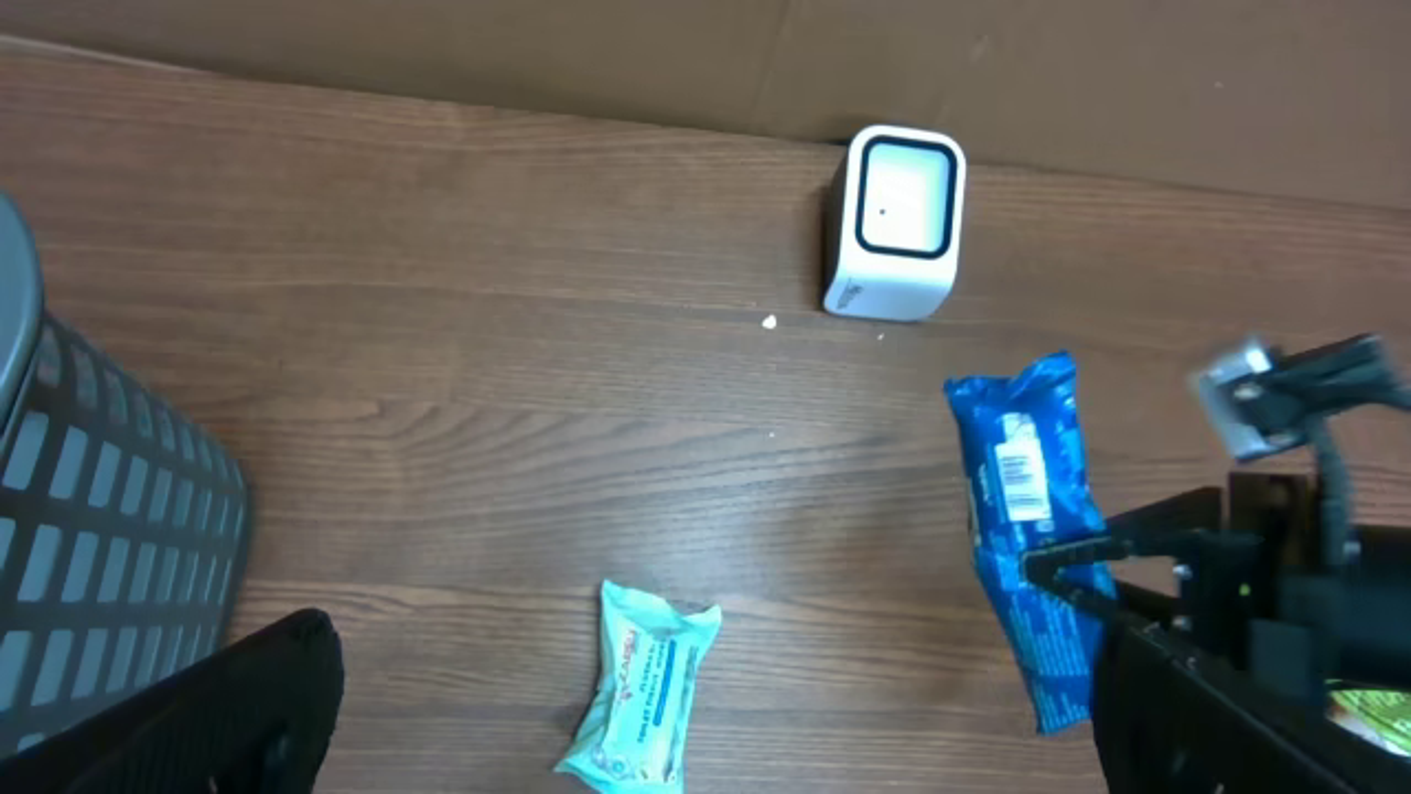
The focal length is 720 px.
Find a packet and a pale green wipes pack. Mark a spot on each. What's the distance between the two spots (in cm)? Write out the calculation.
Packet: pixel (1017, 411), depth ~ 31.6 cm
Pale green wipes pack: pixel (625, 757), depth ~ 41.8 cm
Gap in the image plane ~ 27.6 cm
Depth gap = 41.8 - 31.6 = 10.2 cm
Distance = sqrt(gap in the image plane**2 + depth gap**2) = sqrt(27.6**2 + 10.2**2) = 29.4 cm
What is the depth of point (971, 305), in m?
0.59
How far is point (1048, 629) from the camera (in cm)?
32.1
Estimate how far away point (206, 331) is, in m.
0.49
